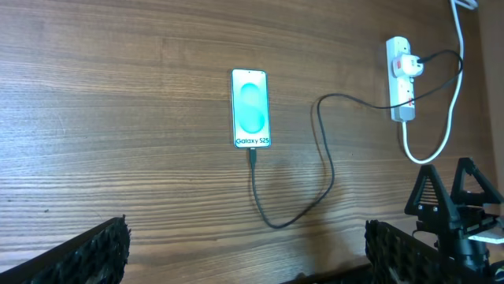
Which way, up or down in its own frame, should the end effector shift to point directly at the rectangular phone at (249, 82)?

down

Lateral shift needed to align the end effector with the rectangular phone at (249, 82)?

left 0.7 centimetres

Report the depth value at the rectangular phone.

47.5 centimetres

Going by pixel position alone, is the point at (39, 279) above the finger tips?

no

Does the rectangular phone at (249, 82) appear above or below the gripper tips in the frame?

above

